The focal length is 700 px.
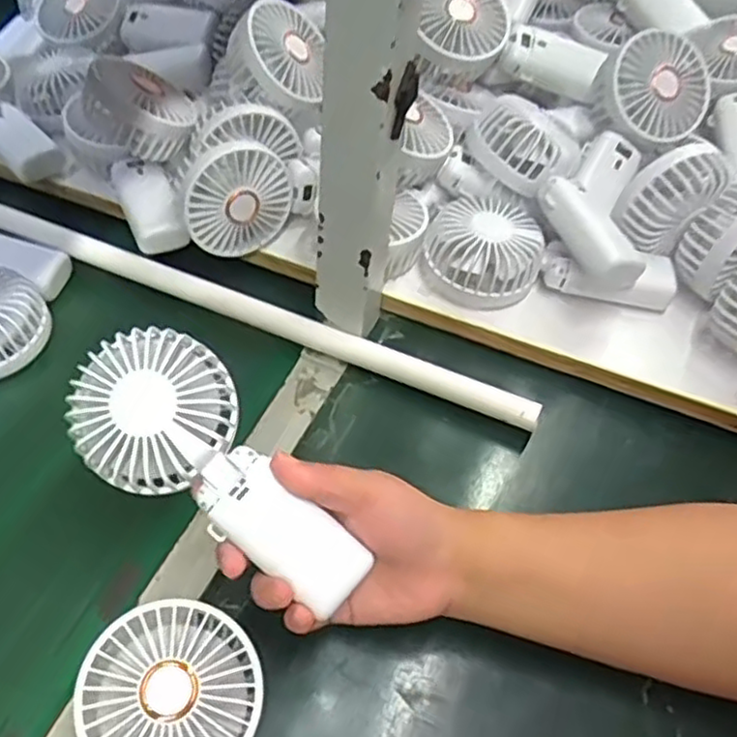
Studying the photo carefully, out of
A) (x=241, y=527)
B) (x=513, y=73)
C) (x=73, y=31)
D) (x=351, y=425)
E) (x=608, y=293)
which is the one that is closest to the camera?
(x=241, y=527)

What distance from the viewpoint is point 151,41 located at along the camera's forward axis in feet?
2.204

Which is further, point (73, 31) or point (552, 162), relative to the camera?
point (73, 31)

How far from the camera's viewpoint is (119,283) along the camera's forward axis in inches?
21.94

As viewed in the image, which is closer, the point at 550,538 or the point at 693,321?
the point at 550,538

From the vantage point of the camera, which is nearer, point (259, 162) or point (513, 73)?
point (259, 162)

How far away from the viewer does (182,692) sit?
32.5 centimetres

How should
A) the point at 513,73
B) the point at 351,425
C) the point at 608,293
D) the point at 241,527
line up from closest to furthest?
the point at 241,527 < the point at 351,425 < the point at 608,293 < the point at 513,73

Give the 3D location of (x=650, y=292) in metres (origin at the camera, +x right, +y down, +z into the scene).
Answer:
(0.208, -0.056, 0.548)

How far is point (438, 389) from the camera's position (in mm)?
503

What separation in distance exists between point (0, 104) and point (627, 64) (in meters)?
0.528

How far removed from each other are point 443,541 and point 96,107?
40.9 centimetres

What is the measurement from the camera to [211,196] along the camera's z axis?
20.10 inches

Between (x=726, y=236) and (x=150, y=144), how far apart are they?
0.424 meters

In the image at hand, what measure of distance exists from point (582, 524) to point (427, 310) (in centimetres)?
21.2

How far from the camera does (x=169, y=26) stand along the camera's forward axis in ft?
2.186

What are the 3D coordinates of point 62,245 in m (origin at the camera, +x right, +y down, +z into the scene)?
(-0.254, -0.102, 0.565)

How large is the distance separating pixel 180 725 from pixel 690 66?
1.959 ft

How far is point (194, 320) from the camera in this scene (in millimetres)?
541

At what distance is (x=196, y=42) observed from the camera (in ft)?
2.158

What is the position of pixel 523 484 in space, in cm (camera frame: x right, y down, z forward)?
(10.2, 7.7, 47.7)

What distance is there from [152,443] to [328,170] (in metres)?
0.194

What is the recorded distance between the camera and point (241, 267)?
57.2 centimetres
